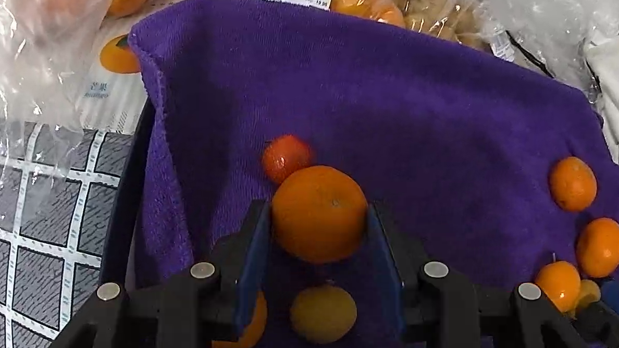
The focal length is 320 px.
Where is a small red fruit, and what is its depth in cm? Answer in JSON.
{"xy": [286, 155], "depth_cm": 13.7}
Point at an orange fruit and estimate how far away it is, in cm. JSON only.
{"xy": [318, 207], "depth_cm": 11.3}
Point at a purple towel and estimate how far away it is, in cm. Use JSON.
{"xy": [443, 131], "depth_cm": 19.3}
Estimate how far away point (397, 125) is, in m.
0.186
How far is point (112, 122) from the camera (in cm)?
14.6
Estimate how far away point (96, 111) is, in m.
0.147
